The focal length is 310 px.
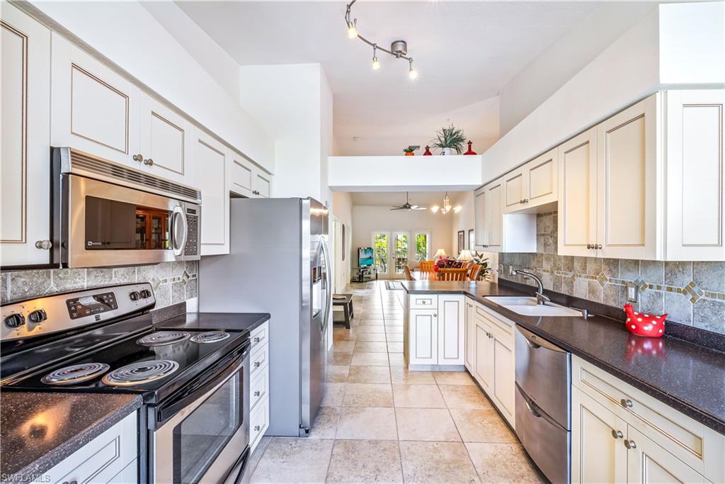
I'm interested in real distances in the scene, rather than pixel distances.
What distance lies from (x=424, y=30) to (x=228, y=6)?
1.63 metres

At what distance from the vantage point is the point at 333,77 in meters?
3.63

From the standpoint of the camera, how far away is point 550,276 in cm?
277

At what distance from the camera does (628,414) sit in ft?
3.99

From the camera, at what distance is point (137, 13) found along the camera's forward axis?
1.39 meters

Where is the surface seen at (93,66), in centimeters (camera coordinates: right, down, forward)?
(-102, -67, 117)

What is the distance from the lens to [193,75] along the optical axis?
5.92 ft

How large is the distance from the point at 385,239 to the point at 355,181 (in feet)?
26.6

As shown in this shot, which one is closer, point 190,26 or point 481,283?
point 190,26

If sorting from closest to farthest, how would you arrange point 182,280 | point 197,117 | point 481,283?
1. point 197,117
2. point 182,280
3. point 481,283

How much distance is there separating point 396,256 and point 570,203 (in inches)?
395

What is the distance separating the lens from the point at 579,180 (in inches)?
77.1

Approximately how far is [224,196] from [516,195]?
2480 mm

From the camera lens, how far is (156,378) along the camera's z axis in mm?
1165

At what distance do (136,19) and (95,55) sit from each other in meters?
0.34

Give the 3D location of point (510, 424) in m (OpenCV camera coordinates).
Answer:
(1.07, 1.32, 2.24)

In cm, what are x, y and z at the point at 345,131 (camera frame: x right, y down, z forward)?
(-32, -201, 561)

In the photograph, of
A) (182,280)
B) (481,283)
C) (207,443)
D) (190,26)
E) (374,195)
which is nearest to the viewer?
(207,443)

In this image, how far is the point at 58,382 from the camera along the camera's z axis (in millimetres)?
1076

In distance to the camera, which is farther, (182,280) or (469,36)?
(469,36)

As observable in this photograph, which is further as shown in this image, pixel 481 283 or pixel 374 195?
pixel 374 195

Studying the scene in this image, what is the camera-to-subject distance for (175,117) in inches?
65.3

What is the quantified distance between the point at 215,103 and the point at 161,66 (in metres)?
0.50
